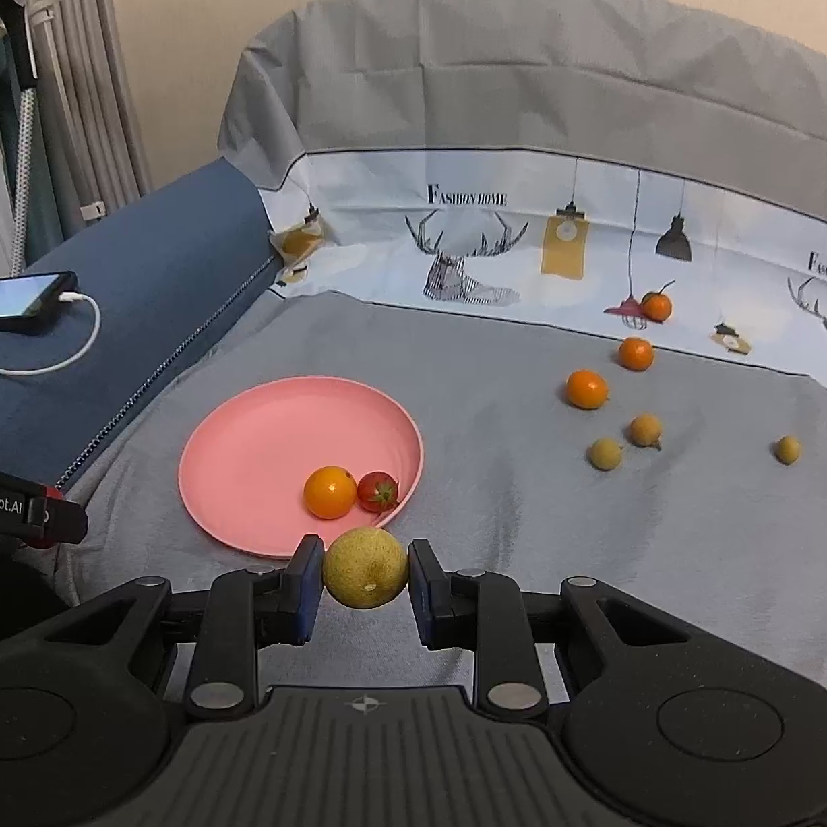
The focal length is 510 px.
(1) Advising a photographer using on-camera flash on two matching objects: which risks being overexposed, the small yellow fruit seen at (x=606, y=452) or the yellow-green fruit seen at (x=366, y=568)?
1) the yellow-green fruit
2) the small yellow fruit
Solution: 1
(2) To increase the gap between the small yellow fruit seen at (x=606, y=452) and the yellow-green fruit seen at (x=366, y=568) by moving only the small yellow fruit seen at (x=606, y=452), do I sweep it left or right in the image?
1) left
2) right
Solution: 2
